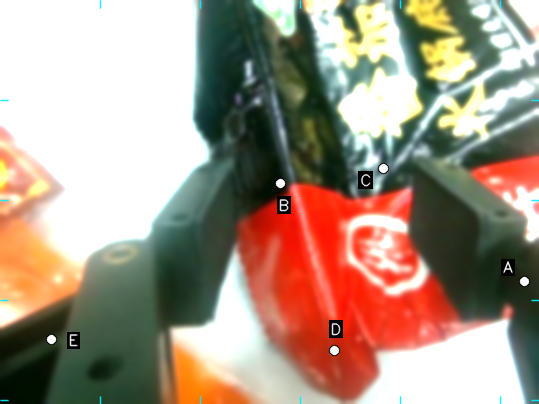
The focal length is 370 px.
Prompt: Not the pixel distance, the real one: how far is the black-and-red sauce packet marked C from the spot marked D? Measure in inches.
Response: 2.2 inches

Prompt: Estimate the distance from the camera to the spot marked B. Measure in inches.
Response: 3.8 inches

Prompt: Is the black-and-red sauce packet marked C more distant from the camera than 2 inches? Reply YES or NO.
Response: YES

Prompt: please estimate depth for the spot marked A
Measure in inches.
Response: 2.6 inches

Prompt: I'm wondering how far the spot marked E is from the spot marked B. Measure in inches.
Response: 2.3 inches

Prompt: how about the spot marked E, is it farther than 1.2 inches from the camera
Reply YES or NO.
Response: YES

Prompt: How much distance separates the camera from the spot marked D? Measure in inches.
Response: 3.4 inches

